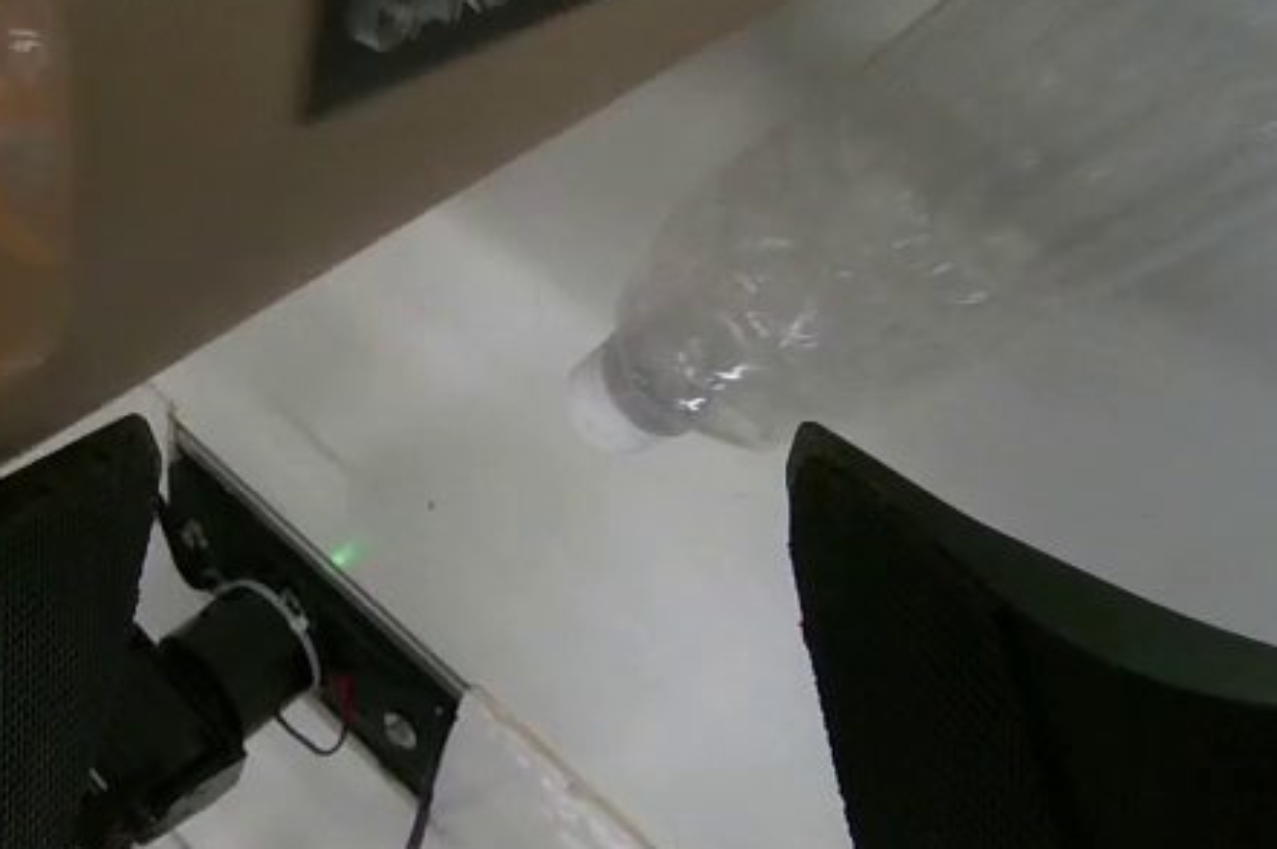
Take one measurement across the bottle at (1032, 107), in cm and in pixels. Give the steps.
Actual size ≈ 7.2 cm
Edge pixels: (951, 2), (1162, 274)
Size in pixels = sqrt((1162 - 951)^2 + (274 - 2)^2) = 344 px
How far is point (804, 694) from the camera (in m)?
0.358
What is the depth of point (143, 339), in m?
0.113
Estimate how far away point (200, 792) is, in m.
0.479
